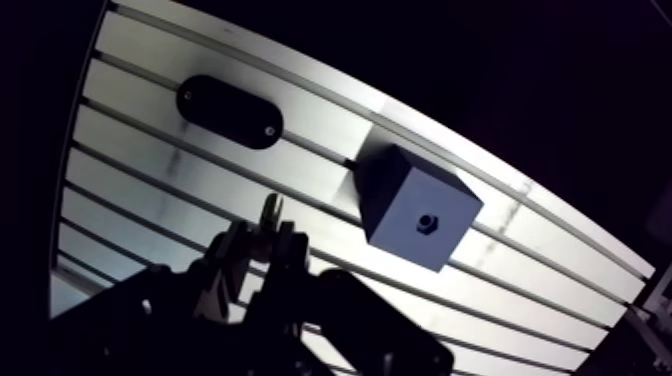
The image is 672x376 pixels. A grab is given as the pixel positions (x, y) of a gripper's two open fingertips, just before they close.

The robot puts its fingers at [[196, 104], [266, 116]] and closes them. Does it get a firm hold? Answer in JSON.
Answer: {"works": false, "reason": "too_narrow"}

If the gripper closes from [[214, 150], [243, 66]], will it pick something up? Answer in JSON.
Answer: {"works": true}

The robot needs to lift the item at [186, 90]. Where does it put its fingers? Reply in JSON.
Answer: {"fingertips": [[216, 143], [245, 76]]}

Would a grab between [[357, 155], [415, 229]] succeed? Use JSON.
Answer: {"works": false, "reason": "finger_hits_object"}

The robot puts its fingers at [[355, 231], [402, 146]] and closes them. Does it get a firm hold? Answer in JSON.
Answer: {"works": true}

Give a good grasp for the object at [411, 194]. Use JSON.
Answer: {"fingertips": [[359, 233], [418, 152]]}

